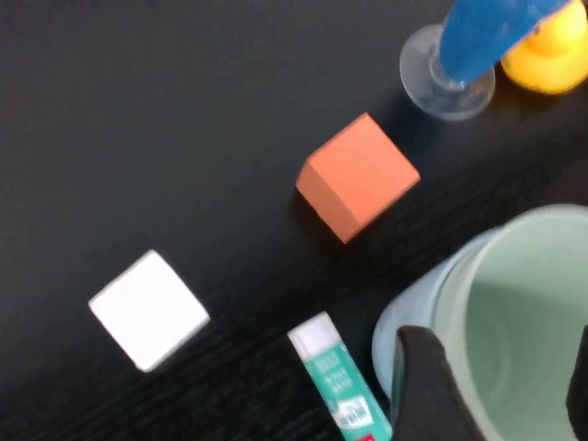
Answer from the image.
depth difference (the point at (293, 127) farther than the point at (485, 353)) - 4.1 cm
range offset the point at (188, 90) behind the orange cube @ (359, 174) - 4.1 cm
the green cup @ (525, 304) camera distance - 23.2 cm
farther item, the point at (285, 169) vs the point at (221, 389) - the point at (285, 169)
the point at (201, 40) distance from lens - 31.5 cm
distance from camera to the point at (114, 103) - 29.5 cm
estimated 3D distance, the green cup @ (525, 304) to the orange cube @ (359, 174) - 9.1 cm
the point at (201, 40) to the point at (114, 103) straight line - 6.1 cm
